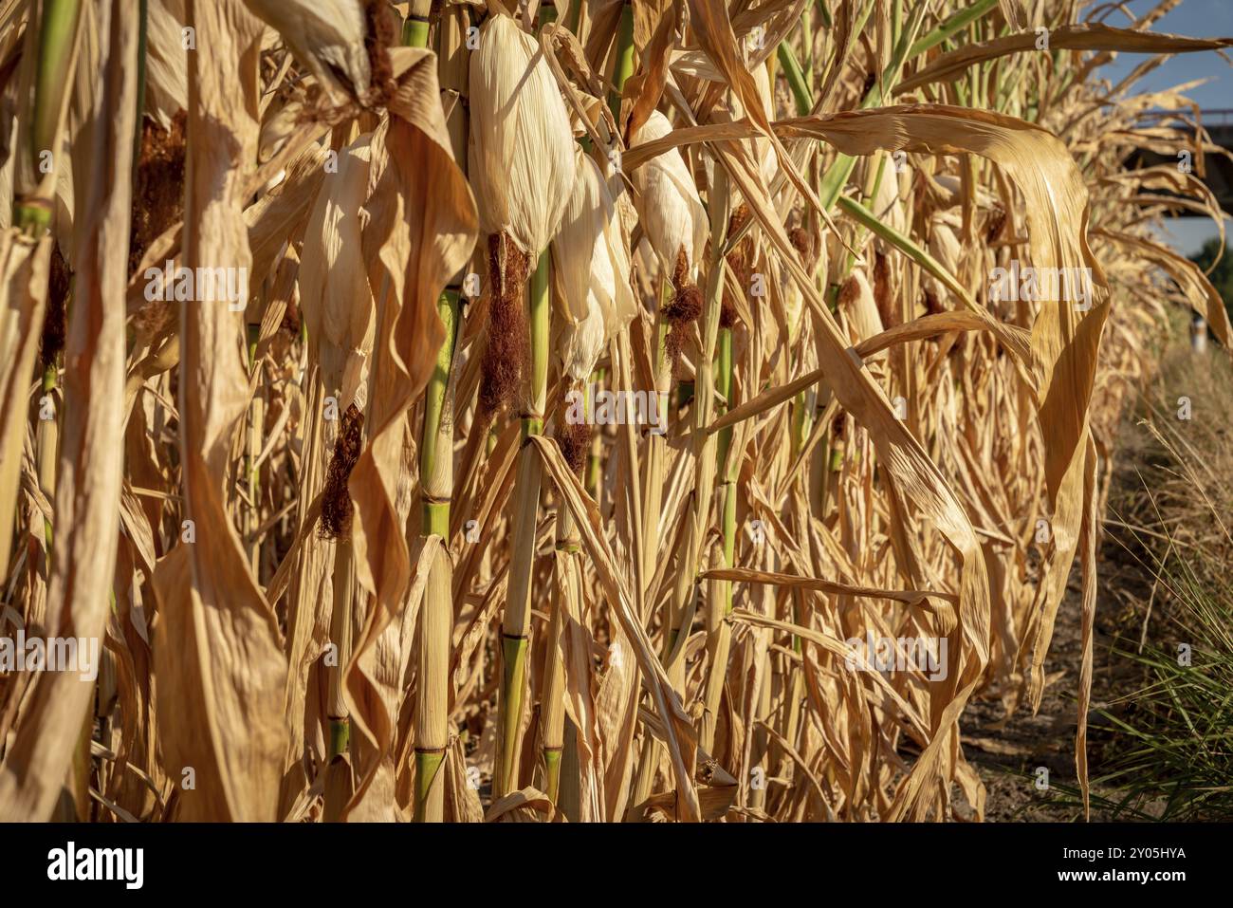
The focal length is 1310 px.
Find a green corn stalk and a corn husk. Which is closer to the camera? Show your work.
Green corn stalk: at (523, 539), depth ≈ 131.9 cm
Corn husk: at (340, 276), depth ≈ 115.1 cm
Depths: 115.1 < 131.9
Closer: corn husk
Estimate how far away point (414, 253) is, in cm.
106.1
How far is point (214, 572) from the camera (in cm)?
93.3
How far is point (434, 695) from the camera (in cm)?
123.9
